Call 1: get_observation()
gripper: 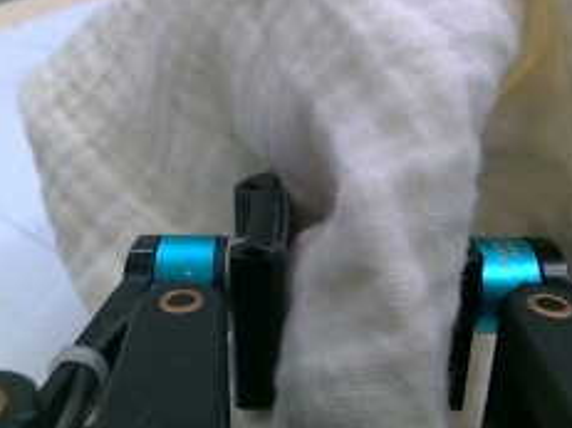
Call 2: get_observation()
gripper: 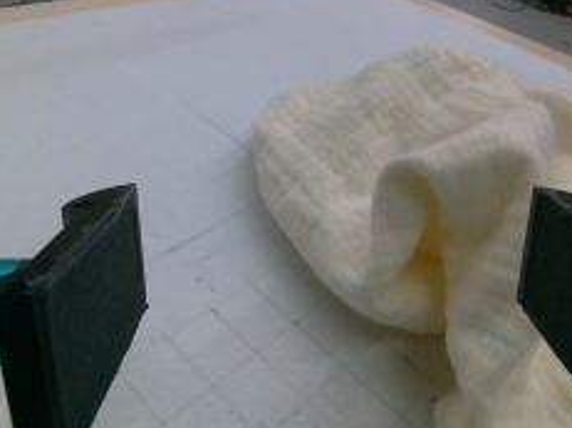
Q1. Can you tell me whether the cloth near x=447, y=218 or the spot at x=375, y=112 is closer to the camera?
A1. The cloth near x=447, y=218

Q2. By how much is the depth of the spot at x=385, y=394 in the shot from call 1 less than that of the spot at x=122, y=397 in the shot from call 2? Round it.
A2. 9 cm

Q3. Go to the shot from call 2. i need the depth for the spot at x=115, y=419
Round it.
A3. 16 cm

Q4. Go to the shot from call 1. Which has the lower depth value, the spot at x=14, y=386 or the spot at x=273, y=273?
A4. The spot at x=14, y=386

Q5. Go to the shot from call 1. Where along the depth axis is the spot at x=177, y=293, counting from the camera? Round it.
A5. 7 cm

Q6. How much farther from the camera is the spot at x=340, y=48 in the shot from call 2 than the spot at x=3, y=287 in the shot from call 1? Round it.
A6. 19 cm

